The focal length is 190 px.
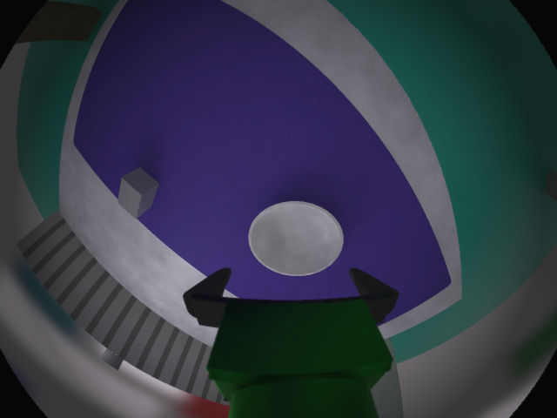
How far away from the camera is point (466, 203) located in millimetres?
902

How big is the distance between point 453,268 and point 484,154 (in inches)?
49.21

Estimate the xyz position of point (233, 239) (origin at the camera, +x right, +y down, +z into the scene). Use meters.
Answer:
(-0.057, 0.038, 0.240)

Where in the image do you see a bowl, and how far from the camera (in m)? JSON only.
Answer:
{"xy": [296, 238], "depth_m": 0.223}

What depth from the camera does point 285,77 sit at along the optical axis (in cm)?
14.5

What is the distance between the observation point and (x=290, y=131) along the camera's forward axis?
0.557 ft

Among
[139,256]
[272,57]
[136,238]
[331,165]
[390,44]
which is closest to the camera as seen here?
[272,57]

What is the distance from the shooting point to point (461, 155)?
769mm

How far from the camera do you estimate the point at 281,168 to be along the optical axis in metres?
0.188

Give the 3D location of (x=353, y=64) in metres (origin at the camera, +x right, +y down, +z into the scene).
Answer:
(0.068, -0.130, 0.131)

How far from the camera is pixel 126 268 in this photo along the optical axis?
0.333 m

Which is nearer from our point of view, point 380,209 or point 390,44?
point 380,209

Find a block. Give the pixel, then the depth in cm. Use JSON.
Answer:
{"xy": [137, 192], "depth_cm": 18.0}

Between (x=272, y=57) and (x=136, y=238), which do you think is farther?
(x=136, y=238)

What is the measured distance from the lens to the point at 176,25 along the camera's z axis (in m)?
0.117

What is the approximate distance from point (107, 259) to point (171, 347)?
303mm

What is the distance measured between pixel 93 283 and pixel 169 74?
53.4cm

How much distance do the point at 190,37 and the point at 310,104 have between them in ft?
0.477

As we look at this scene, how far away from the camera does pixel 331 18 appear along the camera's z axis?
0.361 feet
